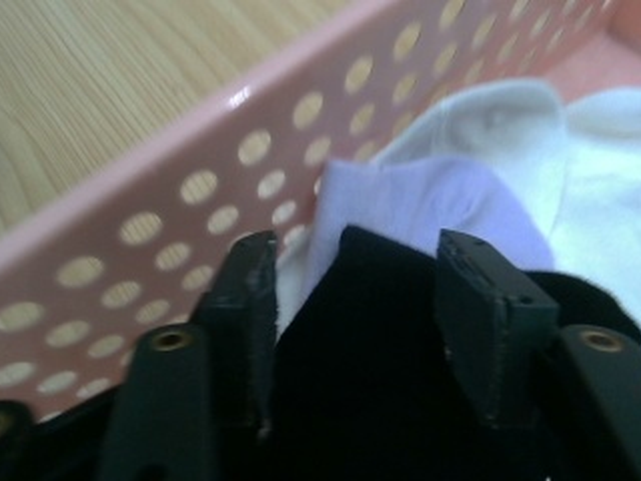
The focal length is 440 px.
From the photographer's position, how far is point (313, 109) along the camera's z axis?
0.100 meters

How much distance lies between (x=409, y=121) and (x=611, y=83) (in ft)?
0.328

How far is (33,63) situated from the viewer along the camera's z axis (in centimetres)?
21.4

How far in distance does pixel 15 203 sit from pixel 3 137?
38mm

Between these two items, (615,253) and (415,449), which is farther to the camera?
(615,253)

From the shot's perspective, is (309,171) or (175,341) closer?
(175,341)

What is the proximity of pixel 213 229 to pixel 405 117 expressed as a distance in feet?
0.212

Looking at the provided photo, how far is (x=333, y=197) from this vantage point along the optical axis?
0.117m

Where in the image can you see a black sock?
(367, 339)

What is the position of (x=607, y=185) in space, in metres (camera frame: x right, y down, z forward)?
(0.098, -0.019, 0.148)

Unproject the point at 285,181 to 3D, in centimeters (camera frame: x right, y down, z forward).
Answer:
(-0.9, -1.5, 11.3)

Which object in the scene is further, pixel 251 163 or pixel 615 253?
pixel 615 253

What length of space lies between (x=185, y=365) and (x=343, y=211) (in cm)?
6.8

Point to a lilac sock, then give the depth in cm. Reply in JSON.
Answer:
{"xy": [407, 201], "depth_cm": 13.3}

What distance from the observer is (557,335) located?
66 millimetres

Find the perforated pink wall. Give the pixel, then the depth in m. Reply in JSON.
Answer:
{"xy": [197, 189], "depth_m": 0.094}

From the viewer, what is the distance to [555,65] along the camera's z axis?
173 millimetres

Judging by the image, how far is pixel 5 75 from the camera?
0.213 meters

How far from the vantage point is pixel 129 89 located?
0.199m

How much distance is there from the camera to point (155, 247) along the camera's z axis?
0.099m
